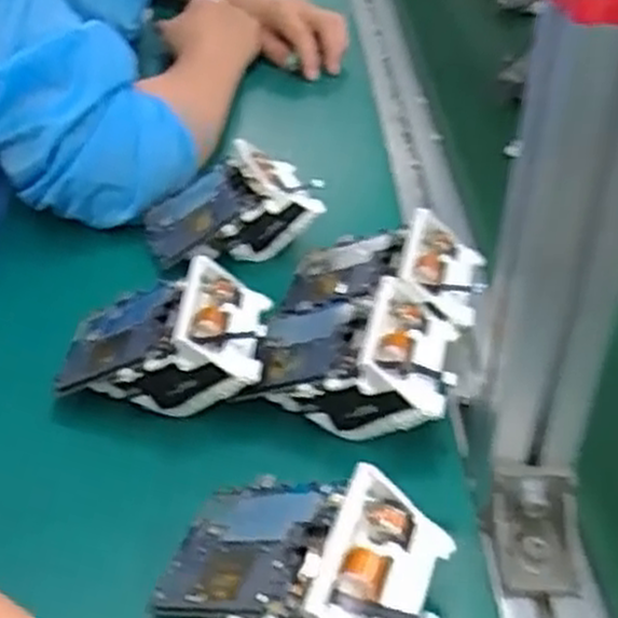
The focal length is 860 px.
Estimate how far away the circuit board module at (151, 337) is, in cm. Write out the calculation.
Edges: (62, 363), (262, 361)
Physical size ≈ 11.4 cm
Size in the image = √((262 - 62)² + (363 - 361)²) = 200 px
Depth = focal length × physical size / size in the image = 860 × 11.4 / 200 = 49.0 cm
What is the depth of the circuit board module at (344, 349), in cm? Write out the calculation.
Edges: (234, 399), (447, 399)
Physical size ≈ 11.7 cm
Size in the image = 447 - 234 = 213 px
Depth = focal length × physical size / size in the image = 860 × 11.7 / 213 = 47.2 cm
